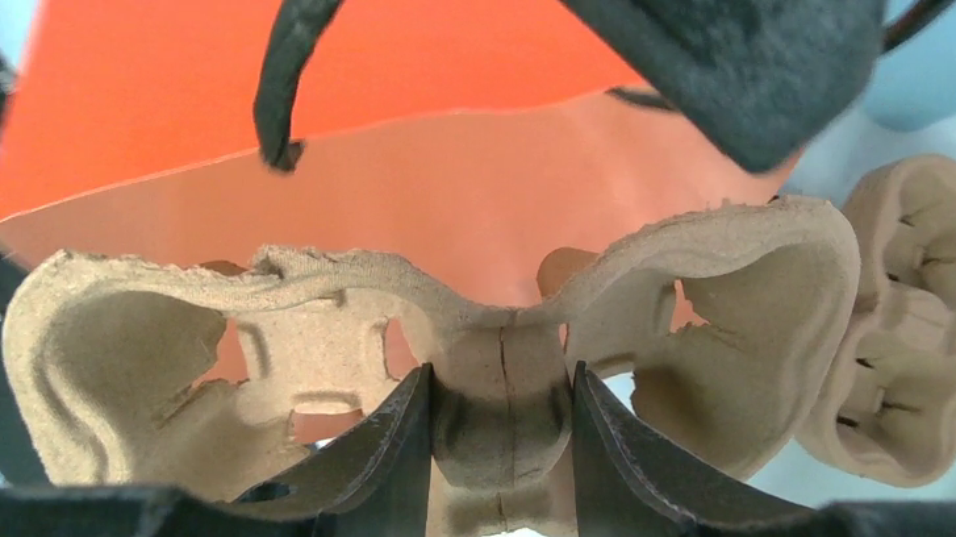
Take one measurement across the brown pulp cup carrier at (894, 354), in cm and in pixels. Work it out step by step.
Physical size ≈ 21.6 cm
Edges: (862, 474), (949, 158)
Apparent size = √((949 − 862)² + (474 − 158)²) = 328 px
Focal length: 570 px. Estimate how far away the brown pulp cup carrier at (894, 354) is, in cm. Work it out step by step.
Distance from the camera = focal length × physical size ÷ apparent size = 570 × 21.6 ÷ 328 = 37.5 cm
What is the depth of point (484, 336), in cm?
12.8
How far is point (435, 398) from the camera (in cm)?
13.5
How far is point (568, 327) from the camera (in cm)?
14.2
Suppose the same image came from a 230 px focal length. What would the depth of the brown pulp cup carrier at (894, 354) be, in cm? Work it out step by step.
Distance from the camera = focal length × physical size ÷ apparent size = 230 × 21.6 ÷ 328 = 15.1 cm
